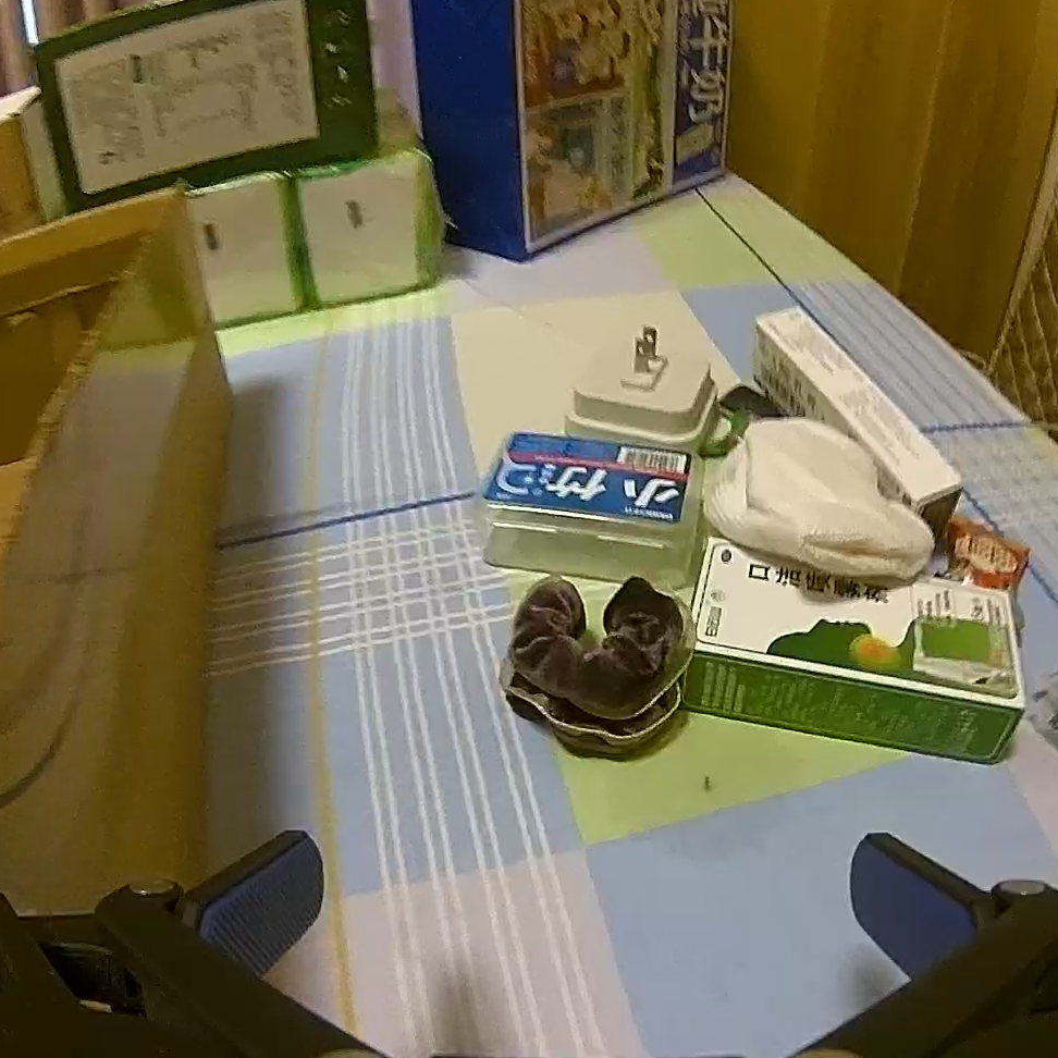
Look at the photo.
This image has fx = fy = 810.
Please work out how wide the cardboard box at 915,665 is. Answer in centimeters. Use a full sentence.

Side to side, the width of the cardboard box at 915,665 is about 5.3 centimeters.

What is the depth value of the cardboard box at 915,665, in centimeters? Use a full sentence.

The cardboard box at 915,665 is at a depth of 24.6 centimeters.

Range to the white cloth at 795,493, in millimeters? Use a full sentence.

Relative to the camera, the white cloth at 795,493 sits at a depth of 266 millimeters.

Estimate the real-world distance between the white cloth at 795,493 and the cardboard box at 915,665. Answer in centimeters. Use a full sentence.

The straight-line distance between the white cloth at 795,493 and the cardboard box at 915,665 is 7.0 centimeters.

